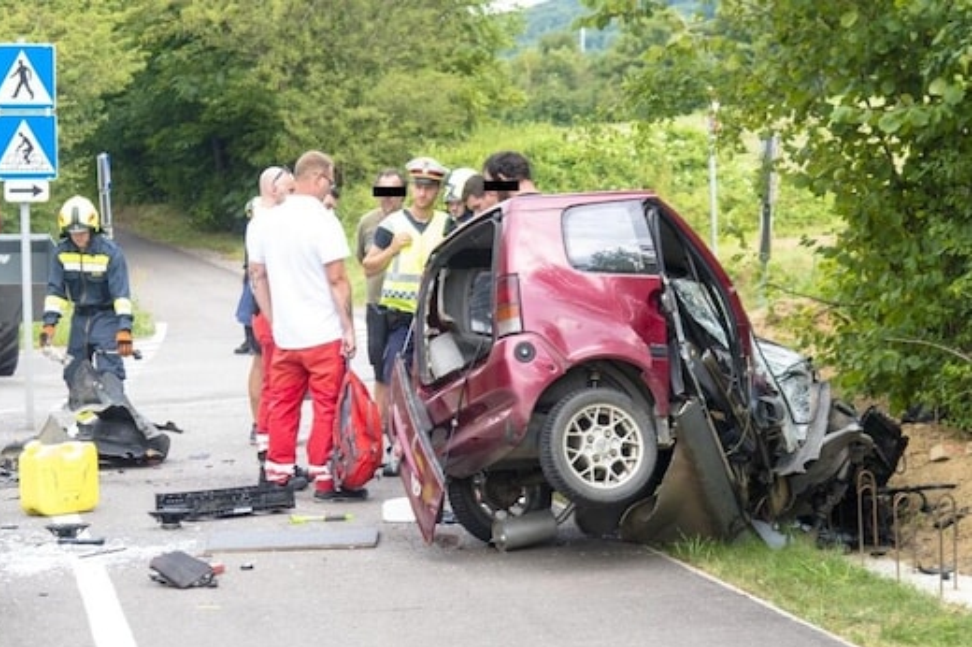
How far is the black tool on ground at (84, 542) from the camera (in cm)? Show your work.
Edge pixels: (57, 541), (105, 541)
True span ≈ 24.1 cm
Apparent span = 105 - 57 = 48 px
Focal length ≈ 2030 px
Distance = focal length · true span / apparent span = 2030 · 24.1 / 48 = 1019.2 cm
